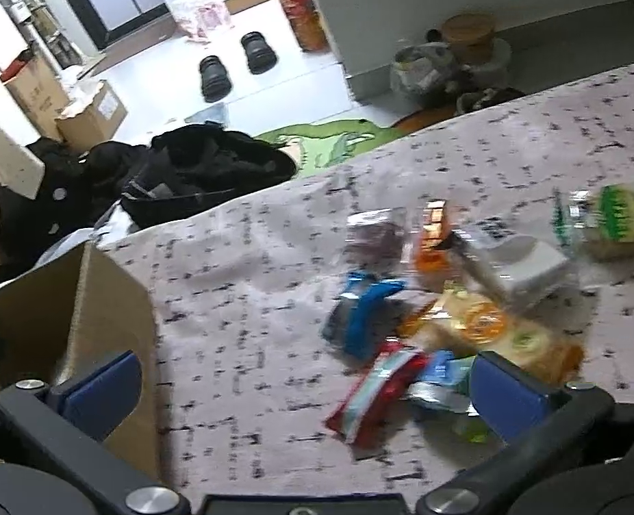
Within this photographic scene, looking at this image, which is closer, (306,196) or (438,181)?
(438,181)

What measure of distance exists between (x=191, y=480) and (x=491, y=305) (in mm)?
217

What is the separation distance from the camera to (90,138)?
68.21 inches

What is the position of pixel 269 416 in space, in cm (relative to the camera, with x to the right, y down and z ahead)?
(-3.0, 10.2, 31.7)

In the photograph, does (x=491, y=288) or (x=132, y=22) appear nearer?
(x=491, y=288)

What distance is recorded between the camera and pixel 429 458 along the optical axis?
26.0cm

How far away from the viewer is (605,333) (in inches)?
10.14

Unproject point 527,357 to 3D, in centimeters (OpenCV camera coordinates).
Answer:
(11.1, 5.4, 25.1)

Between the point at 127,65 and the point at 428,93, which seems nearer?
the point at 428,93

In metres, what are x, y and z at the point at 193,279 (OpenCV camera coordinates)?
(-0.107, 0.020, 0.434)

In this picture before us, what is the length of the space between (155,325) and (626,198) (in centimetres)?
37.3

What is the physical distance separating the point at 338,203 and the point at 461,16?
3.284 ft

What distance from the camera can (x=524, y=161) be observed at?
0.37 metres

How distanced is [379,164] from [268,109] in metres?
1.16

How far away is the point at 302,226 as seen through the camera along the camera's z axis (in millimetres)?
421

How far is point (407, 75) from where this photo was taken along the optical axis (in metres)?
1.15

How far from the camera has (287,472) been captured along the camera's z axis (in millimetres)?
285

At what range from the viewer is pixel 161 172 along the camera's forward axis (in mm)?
1025

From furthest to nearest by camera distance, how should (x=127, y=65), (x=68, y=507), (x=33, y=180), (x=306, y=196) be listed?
(x=127, y=65) → (x=33, y=180) → (x=306, y=196) → (x=68, y=507)

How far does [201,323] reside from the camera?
0.40 metres

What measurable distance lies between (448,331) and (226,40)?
2082 millimetres

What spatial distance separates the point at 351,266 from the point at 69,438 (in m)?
0.32

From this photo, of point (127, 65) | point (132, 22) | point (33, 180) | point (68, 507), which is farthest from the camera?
point (132, 22)
